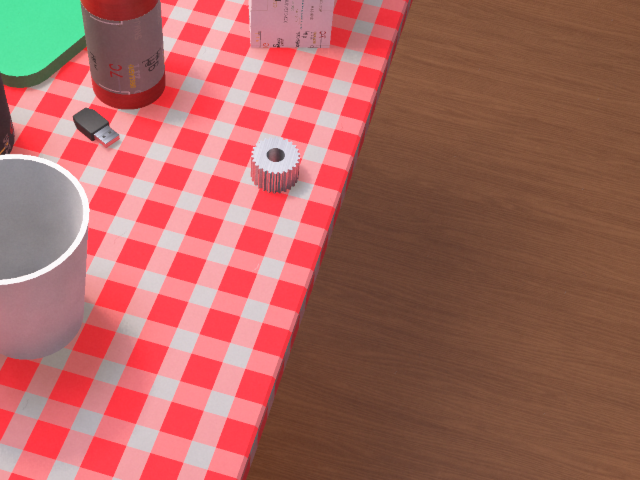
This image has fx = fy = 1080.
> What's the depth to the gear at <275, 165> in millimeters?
Around 688 millimetres.
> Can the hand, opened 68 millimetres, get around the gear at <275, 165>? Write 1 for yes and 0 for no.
1
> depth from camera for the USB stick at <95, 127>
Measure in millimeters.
Its depth is about 712 millimetres.
